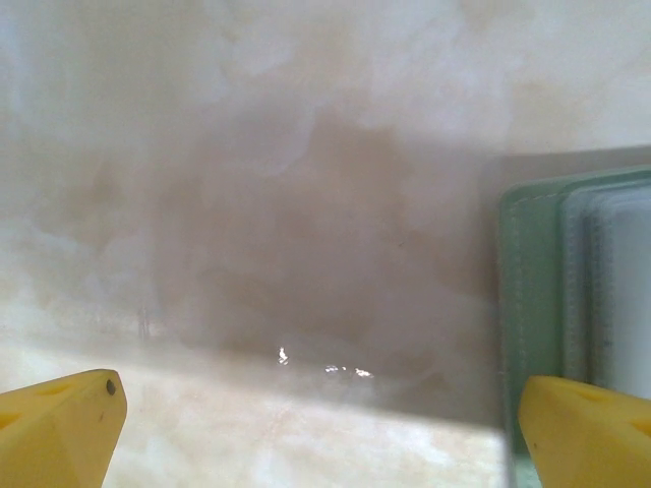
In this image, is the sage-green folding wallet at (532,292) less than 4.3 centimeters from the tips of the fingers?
no
